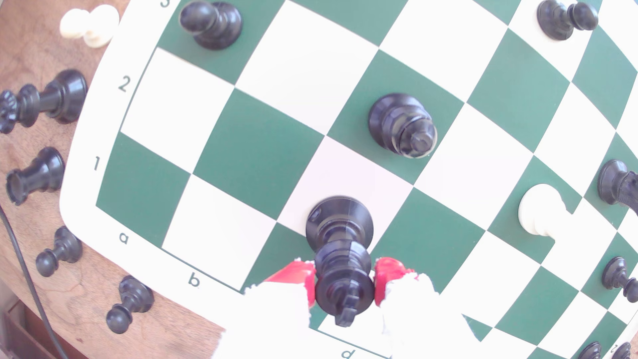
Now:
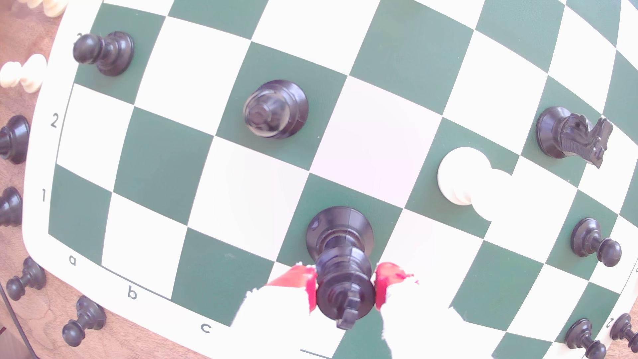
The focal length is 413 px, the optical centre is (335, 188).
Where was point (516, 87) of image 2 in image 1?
[592, 138]
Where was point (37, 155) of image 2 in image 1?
[95, 118]
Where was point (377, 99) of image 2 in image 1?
[485, 129]
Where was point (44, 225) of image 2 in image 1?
[91, 196]
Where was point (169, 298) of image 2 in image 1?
[238, 290]
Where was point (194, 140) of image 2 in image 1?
[300, 135]
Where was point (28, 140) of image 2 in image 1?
[83, 99]
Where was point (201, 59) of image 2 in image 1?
[322, 54]
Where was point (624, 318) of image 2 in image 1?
[625, 347]
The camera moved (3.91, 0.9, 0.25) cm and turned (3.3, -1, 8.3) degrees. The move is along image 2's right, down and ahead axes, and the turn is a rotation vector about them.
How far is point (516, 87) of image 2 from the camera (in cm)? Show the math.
Same point in image 1: (592, 138)
Lens distortion: too large to triangulate
Depth ≈ 13.5 cm
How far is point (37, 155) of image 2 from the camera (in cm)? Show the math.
Same point in image 1: (95, 118)
Lens distortion: too large to triangulate
Depth ≈ 13.6 cm
